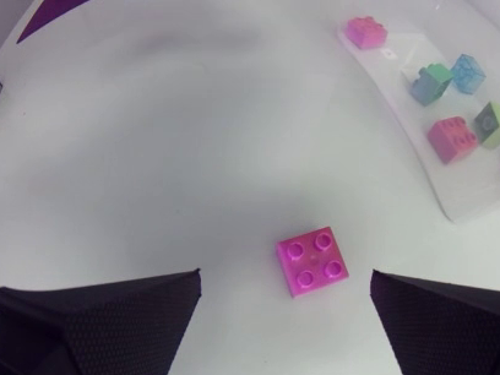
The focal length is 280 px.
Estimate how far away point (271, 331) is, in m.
0.150
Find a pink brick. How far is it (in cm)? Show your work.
Location: (314, 261)
Edge pixels: (283, 270), (340, 251)
Size in pixels = √((340 - 283)² + (270 - 251)²) = 60 px
Actual size ≈ 3.3 cm
Depth = focal length · actual size / size in pixels = 280 · 3.3 / 60 = 15.4 cm
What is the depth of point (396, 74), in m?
0.240
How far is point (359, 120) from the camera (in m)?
0.212
